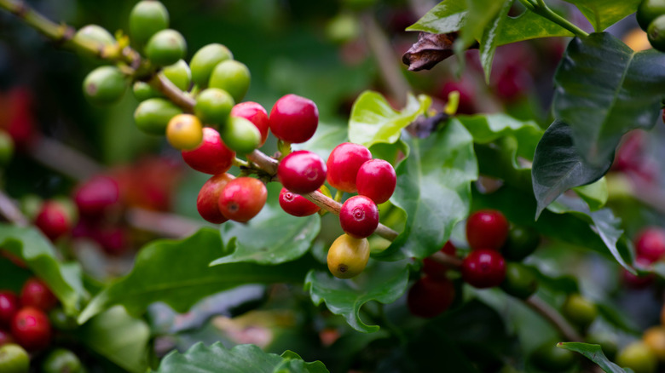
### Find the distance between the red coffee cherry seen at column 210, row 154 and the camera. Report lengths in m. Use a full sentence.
The red coffee cherry seen at column 210, row 154 has a depth from the camera of 0.230 m.

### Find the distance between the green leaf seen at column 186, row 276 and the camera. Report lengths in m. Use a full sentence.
The green leaf seen at column 186, row 276 has a depth from the camera of 0.306 m.

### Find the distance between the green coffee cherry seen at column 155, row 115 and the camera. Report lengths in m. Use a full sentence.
The green coffee cherry seen at column 155, row 115 has a depth from the camera of 0.218 m.

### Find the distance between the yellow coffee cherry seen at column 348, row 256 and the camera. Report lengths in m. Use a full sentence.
The yellow coffee cherry seen at column 348, row 256 has a depth from the camera of 0.240 m.

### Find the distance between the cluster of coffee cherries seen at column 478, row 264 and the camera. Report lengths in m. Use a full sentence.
The cluster of coffee cherries seen at column 478, row 264 has a depth from the camera of 0.280 m.

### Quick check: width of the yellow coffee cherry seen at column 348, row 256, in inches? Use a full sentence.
In reality, the yellow coffee cherry seen at column 348, row 256 is 0.5 in wide.

